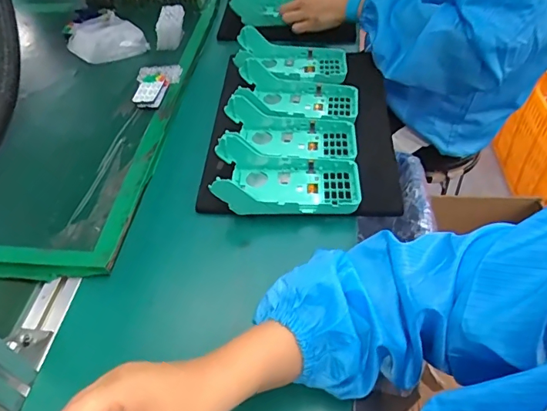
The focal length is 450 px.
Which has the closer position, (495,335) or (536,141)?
(495,335)

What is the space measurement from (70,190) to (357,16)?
512 mm

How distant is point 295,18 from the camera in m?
0.750

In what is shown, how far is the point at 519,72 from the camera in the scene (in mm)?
687

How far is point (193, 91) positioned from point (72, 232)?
1.027 feet

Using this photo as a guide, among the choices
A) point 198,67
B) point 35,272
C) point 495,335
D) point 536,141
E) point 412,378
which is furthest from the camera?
point 536,141

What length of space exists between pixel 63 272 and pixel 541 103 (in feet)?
5.068

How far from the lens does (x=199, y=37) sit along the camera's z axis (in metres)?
0.833

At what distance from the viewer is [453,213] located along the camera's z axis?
0.967 meters

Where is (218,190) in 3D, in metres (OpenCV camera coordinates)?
(-0.061, -0.017, 0.500)

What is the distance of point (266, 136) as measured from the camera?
0.619m

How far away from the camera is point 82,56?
2.484 ft

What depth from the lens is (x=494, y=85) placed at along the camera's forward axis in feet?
2.249

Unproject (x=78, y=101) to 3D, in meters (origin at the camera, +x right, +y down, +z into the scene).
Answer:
(-0.294, -0.157, 0.675)

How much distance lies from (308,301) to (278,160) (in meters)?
0.234

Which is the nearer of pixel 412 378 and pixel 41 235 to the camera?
pixel 412 378

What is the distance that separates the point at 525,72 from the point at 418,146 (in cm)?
23.8

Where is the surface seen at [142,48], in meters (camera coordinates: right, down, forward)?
(-0.221, -0.263, 0.754)

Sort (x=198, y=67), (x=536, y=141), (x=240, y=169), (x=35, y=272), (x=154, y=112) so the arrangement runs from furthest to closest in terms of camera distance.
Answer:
(x=536, y=141)
(x=198, y=67)
(x=154, y=112)
(x=240, y=169)
(x=35, y=272)

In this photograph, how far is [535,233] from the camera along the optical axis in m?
0.314

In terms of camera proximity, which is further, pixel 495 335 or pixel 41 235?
pixel 41 235

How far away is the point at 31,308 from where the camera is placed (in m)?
0.482

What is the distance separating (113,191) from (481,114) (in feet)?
2.164
